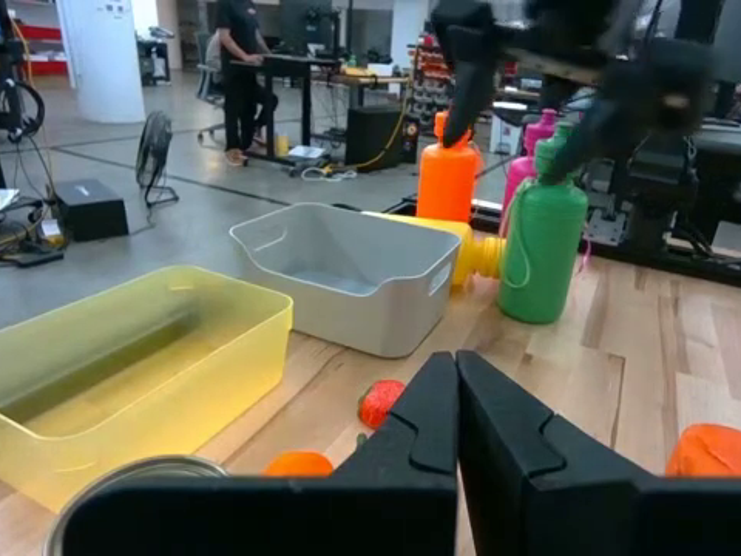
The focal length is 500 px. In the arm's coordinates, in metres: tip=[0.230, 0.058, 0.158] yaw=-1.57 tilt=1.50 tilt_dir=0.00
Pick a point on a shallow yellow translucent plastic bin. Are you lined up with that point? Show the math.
Shallow yellow translucent plastic bin: at (105, 385)
Going straight down, the gripper lands: below the image
Error right in the image: about -0.221 m
Error up in the image: about 0.207 m
Image right, in the arm's axes = (cos(yaw), sin(yaw)) = (cos(-1.57), sin(-1.57)) = (0.001, -1.000)
Image up, in the arm's axes = (-sin(yaw), cos(yaw)) = (1.000, 0.001)
Move = error right * image right + error up * image up = -0.221 * (0.001, -1.000) + 0.207 * (1.000, 0.001) = (0.207, 0.221) m
New position = tip + move = (0.230, 0.058) + (0.207, 0.221) = (0.437, 0.279) m
Distance to move = sqrt(0.207^2 + 0.221^2) = 0.303 m
Lined up (within 0.02 m)? 0.303 >= 0.02, so no
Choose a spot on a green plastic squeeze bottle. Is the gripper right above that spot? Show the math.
Green plastic squeeze bottle: at (548, 215)
Going straight down, the gripper lands: below the image
Error right in the image: about 0.123 m
Error up in the image: about 0.362 m
Image right, in the arm's axes = (cos(yaw), sin(yaw)) = (cos(-1.57), sin(-1.57)) = (0.001, -1.000)
Image up, in the arm's axes = (-sin(yaw), cos(yaw)) = (1.000, 0.001)
Move = error right * image right + error up * image up = 0.123 * (0.001, -1.000) + 0.362 * (1.000, 0.001) = (0.362, -0.123) m
New position = tip + move = (0.230, 0.058) + (0.362, -0.123) = (0.592, -0.065) m
Distance to move = sqrt(0.362^2 + (-0.123)^2) = 0.382 m
Lined up (within 0.02 m)? 0.382 >= 0.02, so no
